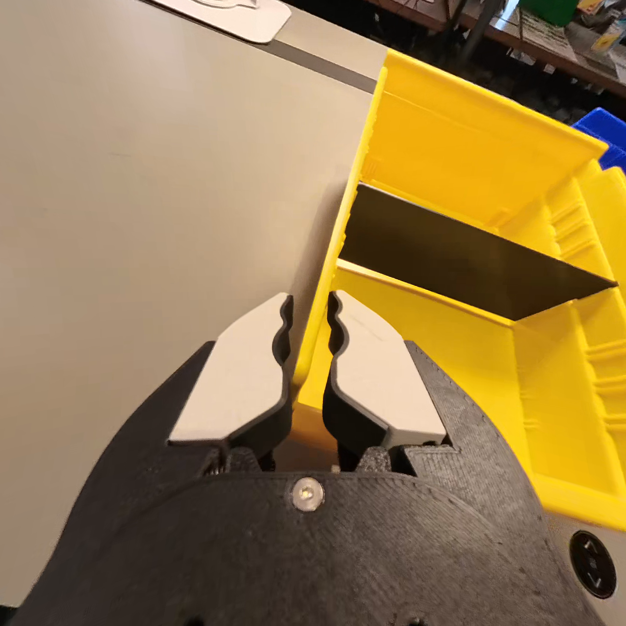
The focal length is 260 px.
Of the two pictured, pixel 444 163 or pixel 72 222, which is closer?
pixel 72 222

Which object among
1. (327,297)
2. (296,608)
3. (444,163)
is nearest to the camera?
(296,608)

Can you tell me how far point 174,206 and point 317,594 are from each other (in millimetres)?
262

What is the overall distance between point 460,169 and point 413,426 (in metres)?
0.302

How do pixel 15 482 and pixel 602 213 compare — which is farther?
pixel 602 213

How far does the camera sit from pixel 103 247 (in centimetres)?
19.8

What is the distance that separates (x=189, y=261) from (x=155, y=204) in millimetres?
65

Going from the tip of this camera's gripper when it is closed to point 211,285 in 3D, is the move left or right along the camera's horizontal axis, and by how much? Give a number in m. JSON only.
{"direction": "left", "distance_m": 0.078}

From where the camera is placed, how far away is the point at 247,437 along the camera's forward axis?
2.59 inches

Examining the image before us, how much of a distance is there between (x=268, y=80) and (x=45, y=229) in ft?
1.049

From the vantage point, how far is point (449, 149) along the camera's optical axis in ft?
0.860

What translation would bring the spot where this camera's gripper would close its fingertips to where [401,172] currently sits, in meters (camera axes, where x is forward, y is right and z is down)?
(0.143, 0.098, -0.145)

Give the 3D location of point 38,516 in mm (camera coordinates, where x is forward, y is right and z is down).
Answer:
(130, -136, 101)

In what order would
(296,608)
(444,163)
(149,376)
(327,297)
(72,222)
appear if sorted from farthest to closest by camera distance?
(444,163) → (72,222) → (149,376) → (327,297) → (296,608)

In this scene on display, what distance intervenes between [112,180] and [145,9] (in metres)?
0.320

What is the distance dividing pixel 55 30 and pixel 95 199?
25.6cm

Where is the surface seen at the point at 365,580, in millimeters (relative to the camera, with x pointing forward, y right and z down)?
(40, 8, 41)

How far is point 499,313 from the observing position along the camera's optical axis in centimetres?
24.7

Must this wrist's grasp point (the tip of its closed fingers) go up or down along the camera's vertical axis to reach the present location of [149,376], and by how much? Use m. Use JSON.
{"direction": "down", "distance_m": 0.049}

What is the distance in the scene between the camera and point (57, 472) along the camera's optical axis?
0.139 m

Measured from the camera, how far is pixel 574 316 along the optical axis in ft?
0.682

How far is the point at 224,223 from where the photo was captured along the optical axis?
0.763 ft

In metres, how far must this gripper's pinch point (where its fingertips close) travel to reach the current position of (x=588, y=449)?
0.207

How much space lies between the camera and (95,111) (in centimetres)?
25.4

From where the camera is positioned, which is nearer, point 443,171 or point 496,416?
point 496,416

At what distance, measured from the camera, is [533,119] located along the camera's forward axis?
0.759 feet

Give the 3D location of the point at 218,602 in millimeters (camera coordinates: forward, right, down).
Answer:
(38, -14, 42)
